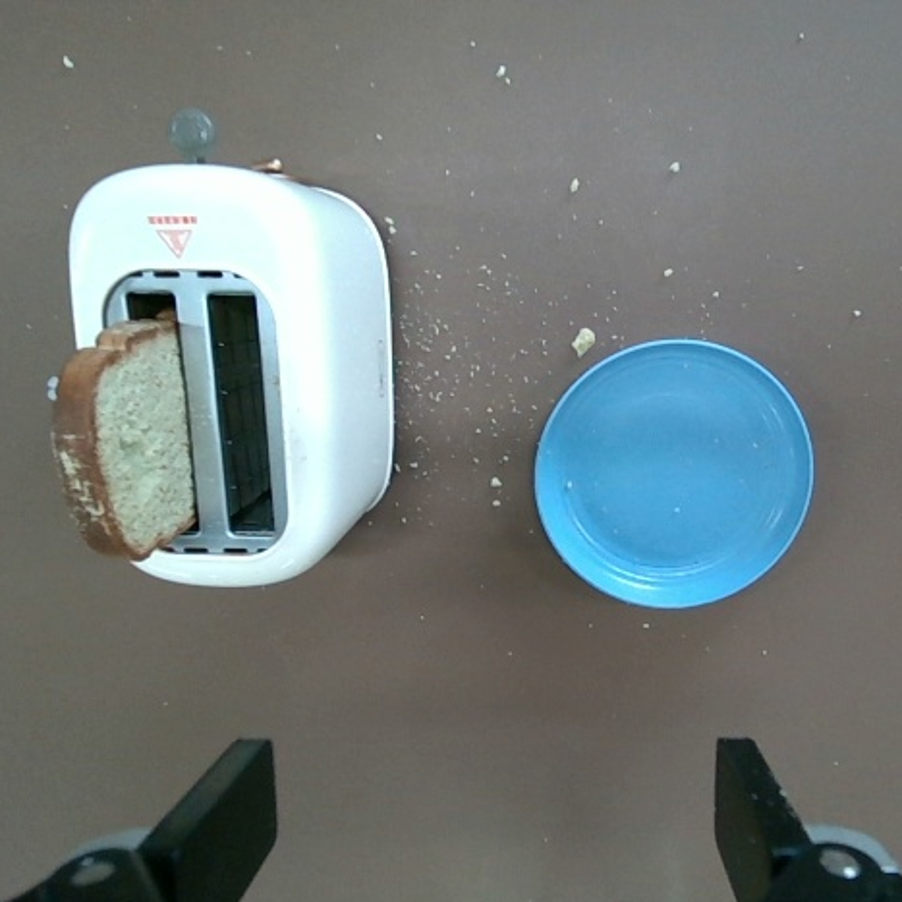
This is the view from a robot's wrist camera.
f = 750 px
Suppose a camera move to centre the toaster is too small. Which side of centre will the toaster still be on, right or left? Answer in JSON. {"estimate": "left"}
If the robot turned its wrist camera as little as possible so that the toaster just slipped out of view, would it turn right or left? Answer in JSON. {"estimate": "right"}
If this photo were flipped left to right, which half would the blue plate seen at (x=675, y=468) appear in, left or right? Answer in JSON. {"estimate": "left"}
